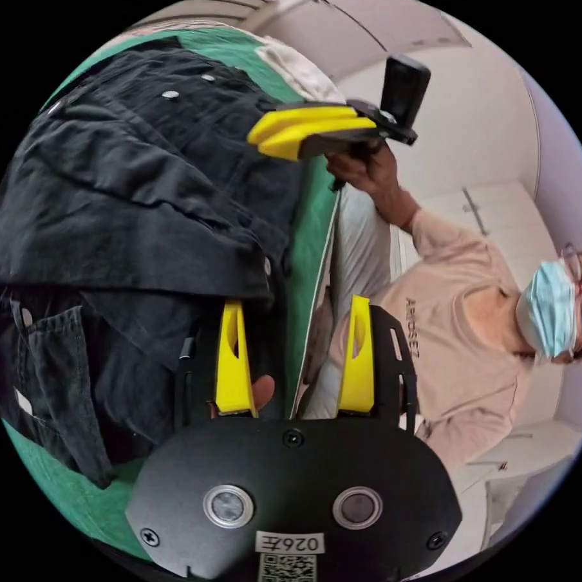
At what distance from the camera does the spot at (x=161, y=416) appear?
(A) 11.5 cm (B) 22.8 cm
(A)
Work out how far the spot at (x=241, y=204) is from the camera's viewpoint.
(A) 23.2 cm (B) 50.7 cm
(A)
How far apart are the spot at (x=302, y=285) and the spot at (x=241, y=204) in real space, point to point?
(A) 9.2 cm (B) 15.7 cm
(B)
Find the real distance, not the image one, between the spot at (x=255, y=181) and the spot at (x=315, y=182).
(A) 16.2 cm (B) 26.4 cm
(A)
